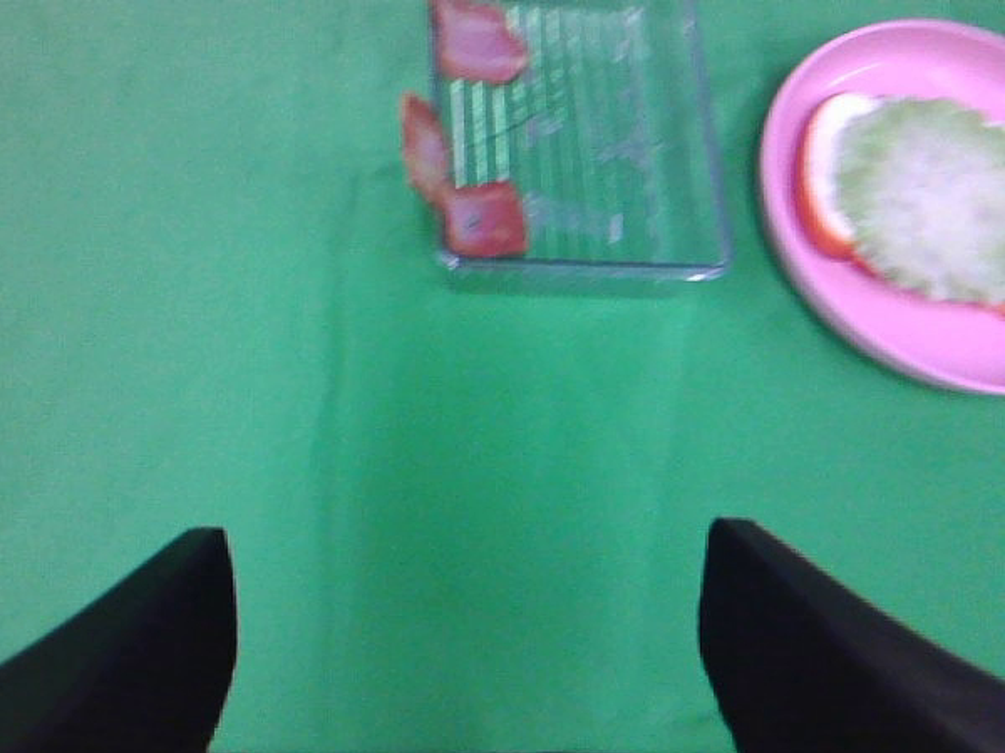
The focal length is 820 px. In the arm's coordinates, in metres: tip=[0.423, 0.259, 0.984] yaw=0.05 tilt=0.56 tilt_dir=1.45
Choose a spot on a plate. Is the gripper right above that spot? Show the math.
Plate: pixel (943, 343)
Where the gripper would land: (393, 539)
Gap right in the image ≈ 0.273 m
Gap up in the image ≈ 0.100 m
Image right, in the arm's axes = (cos(yaw), sin(yaw)) = (cos(0.05), sin(0.05)) = (0.999, 0.050)
Image up, in the arm's axes = (-sin(yaw), cos(yaw)) = (-0.050, 0.999)
Move = gap right × image right + gap up × image up = 0.273 × (0.999, 0.050) + 0.100 × (-0.050, 0.999) = (0.268, 0.114) m
Goal = tip + move = (0.423, 0.259) + (0.268, 0.114) = (0.691, 0.373) m
Length of the move = √(0.268² + 0.114²) = 0.291 m
Lined up (within 0.02 m)? 0.291 ≥ 0.02, so no
